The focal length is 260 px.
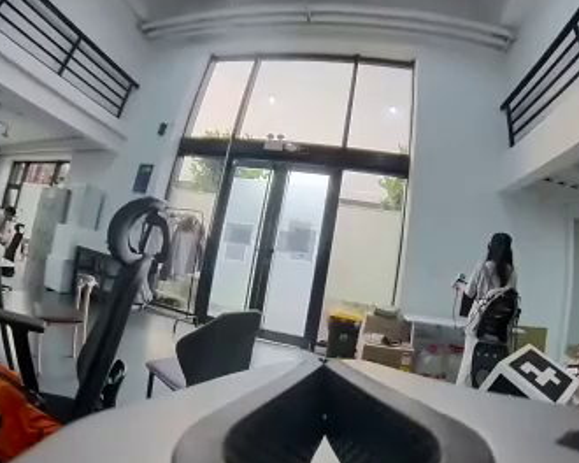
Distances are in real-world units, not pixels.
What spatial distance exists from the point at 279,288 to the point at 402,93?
347.9 centimetres

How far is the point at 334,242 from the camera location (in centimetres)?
349.9

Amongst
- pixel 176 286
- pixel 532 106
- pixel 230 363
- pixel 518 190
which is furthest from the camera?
pixel 176 286

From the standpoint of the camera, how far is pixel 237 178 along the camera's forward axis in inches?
154.70

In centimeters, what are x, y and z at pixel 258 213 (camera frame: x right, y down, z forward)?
(-43.6, -26.0, 376.2)

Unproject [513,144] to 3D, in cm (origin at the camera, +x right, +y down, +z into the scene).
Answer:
(296.5, -119.2, 276.0)

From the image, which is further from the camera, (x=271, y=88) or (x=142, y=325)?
(x=271, y=88)

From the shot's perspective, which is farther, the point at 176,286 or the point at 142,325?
the point at 176,286

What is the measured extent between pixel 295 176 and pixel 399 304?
2.220m

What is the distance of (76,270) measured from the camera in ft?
11.617

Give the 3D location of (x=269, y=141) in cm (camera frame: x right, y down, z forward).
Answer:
(-31.4, -134.4, 386.7)

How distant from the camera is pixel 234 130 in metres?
4.049

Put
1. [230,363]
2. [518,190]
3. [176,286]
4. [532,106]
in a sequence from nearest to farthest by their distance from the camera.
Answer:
[230,363]
[532,106]
[518,190]
[176,286]

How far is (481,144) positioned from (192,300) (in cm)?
460.0

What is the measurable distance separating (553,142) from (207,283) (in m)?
4.483

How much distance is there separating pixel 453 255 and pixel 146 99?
213.93 inches

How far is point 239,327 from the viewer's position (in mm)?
1181

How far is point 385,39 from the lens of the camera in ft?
11.581

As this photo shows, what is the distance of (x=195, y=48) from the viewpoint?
14.055ft

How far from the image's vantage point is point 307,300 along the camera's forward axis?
11.273 ft

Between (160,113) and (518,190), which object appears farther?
(160,113)

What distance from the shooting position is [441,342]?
7.526 ft

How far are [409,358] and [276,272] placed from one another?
2029 mm
